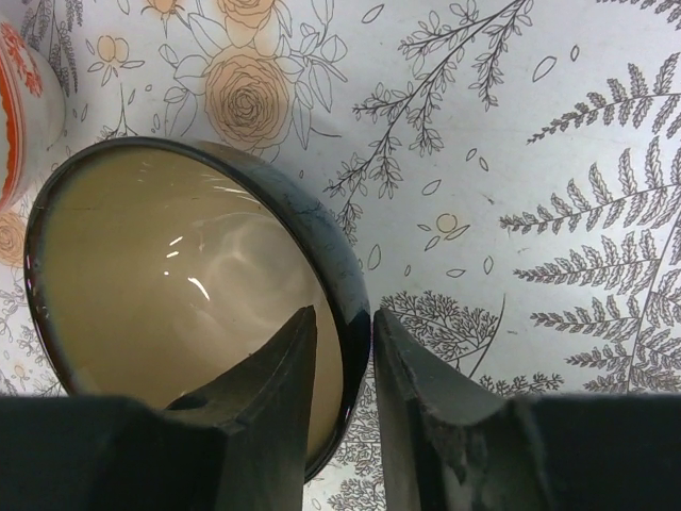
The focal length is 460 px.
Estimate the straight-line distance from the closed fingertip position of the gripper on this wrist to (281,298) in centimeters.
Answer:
4.7

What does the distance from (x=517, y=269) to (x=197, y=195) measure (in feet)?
0.396

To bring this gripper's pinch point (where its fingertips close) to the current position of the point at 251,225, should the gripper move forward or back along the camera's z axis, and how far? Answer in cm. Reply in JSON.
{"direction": "forward", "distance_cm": 3.4}

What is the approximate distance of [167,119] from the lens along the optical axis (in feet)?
0.657

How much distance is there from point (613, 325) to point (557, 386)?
0.032m

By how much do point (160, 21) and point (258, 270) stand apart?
0.109 m

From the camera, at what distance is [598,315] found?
0.519ft

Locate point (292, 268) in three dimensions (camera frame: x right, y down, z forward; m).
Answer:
(-0.019, 0.005, 0.183)

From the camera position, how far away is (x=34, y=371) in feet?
0.967

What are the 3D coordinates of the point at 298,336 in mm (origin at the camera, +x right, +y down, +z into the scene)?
(-10, 20, 115)

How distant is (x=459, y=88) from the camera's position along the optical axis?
0.504ft

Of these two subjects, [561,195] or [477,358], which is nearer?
[561,195]

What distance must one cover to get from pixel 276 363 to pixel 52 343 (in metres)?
0.116

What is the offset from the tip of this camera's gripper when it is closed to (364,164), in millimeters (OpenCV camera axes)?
(8, -54, 24)

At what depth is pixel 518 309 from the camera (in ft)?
0.551

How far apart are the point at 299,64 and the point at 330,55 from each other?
0.042 ft

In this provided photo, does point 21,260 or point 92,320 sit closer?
point 92,320

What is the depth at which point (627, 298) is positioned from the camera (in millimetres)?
153

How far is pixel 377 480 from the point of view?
21.7cm

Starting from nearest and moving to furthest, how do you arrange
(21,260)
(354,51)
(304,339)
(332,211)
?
(304,339)
(354,51)
(332,211)
(21,260)

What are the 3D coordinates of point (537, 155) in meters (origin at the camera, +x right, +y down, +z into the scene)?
(0.065, -0.033, 0.151)

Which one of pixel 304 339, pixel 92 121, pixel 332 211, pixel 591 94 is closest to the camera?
pixel 304 339

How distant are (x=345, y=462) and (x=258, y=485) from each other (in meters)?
0.173

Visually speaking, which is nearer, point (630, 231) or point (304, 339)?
point (304, 339)

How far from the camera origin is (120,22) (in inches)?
7.65

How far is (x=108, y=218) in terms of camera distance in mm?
164

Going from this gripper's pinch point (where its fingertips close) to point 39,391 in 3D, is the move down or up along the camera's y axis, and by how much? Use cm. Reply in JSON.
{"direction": "down", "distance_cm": 6.9}
